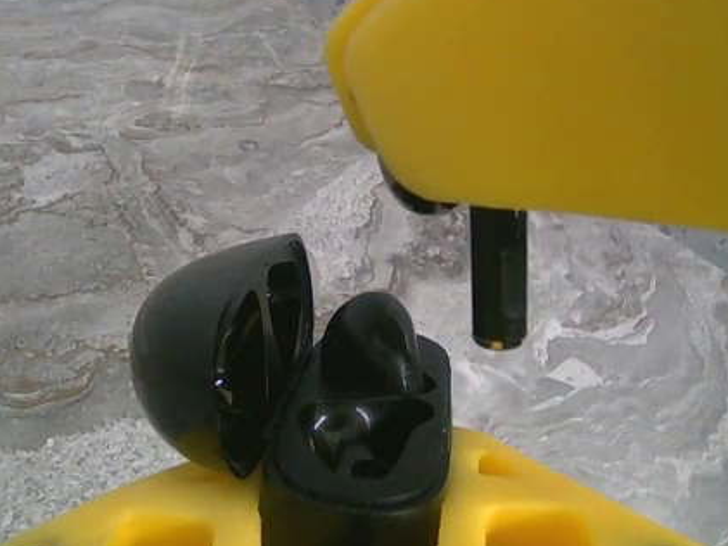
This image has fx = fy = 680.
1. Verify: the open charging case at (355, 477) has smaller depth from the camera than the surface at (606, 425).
Yes
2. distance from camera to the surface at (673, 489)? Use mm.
345 millimeters
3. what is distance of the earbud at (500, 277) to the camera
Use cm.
7.3 centimeters
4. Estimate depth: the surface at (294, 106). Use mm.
479 millimeters
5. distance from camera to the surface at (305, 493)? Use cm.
6.8 centimeters
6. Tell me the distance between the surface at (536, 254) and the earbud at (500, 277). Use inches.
15.5 inches
